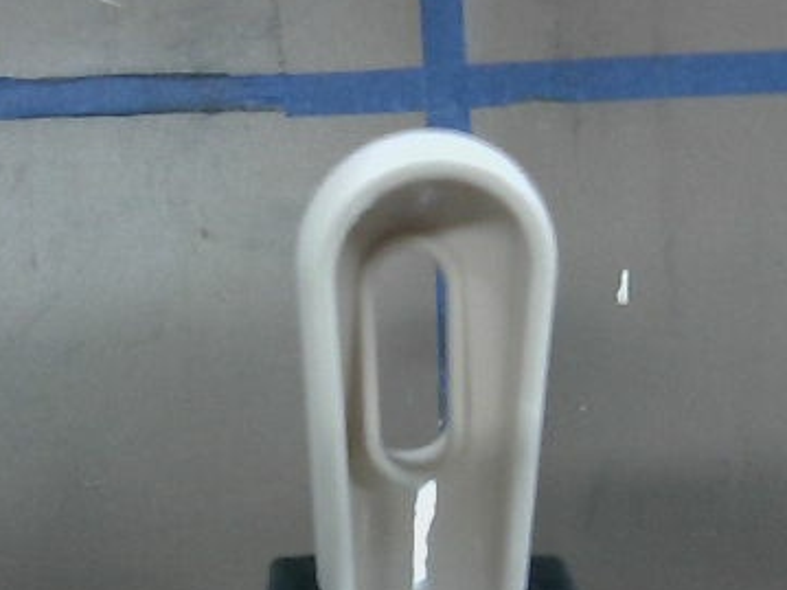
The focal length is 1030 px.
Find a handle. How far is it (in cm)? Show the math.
Pixel: (421, 527)
Edges: (314, 506), (531, 506)
Apparent span = 531 - 314 = 217 px
Physical span ≈ 3.1 cm
Depth = focal length * physical span / apparent span = 1030 * 3.1 / 217 = 14.7 cm
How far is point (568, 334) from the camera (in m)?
0.240
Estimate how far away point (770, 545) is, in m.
0.242
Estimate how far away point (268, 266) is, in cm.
23.9
